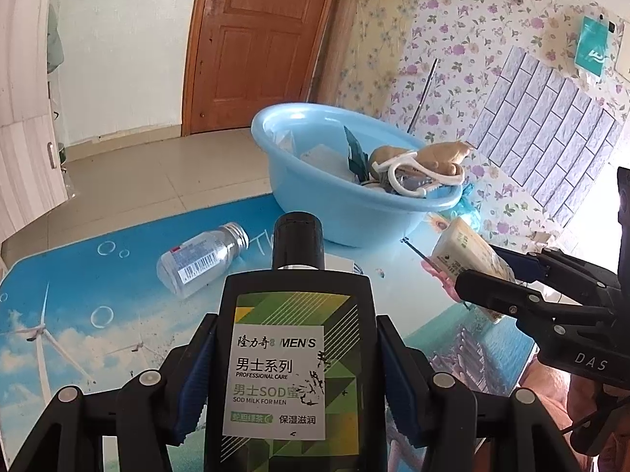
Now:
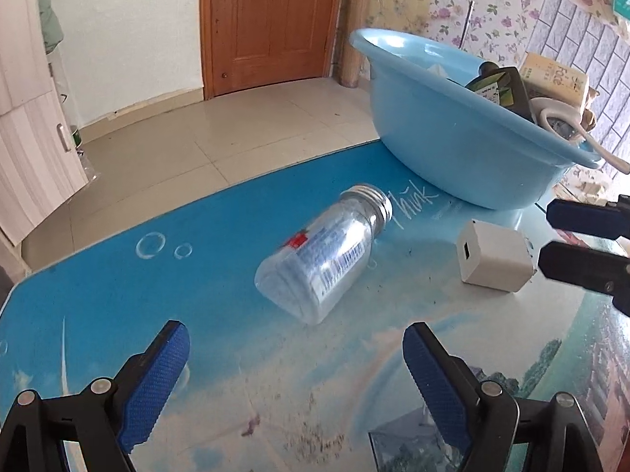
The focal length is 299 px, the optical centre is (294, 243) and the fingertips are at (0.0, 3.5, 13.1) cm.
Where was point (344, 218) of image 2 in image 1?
[206, 240]
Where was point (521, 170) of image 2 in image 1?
[368, 217]
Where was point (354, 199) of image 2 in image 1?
[219, 231]
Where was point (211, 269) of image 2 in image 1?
[137, 265]
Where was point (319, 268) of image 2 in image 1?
[184, 265]
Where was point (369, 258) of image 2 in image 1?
[228, 268]
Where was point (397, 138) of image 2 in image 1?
[277, 192]
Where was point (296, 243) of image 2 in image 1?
[173, 250]
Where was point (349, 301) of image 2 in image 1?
[209, 290]
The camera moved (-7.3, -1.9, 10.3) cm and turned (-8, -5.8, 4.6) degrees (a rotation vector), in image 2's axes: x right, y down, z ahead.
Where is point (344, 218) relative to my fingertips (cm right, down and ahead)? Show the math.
Match in image 1: (206, 240)
Lens distortion: small
Without the rotation = (206, 240) rotated by (8, 5.8, -4.6) degrees = (236, 204)
Disparity in x = 236 - 344 = -108 px
Pixels from centre = 236 - 294 = -58 px
Depth = (focal length * move right - pixels from centre * move ahead) / disparity = (299 * (-7.3) - (-58) * 10.3) / (-108) = (-2182.7 - (-597.4)) / (-108) = -1585.3 / (-108) = 14.7 cm
Right of the camera = (x - centre x) * depth / focal length = (344 - 294) * 14.7 / 299 = 2.5 cm
Down from the camera = (y - centre y) * depth / focal length = (218 - 243) * 14.7 / 299 = -1.2 cm
From the fingertips = (right, down, depth) - fingertips = (2.5, -1.2, 14.7) - (0.0, 3.5, 13.1) = (2.5, -4.7, 1.6) cm
Between the fingers? no
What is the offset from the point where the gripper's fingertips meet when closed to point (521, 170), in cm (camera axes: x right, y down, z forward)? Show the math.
Match in image 1: (368, 217)
Lens distortion: too large to triangulate
Estimated depth ≈ 15.2 cm
Right of the camera ≈ 15.1 cm
Down from the camera ≈ -4.8 cm
From the fingertips = (right, down, depth) - fingertips = (15.1, -4.8, 15.2) - (0.0, 3.5, 13.1) = (15.1, -8.3, 2.1) cm
Between the fingers? no
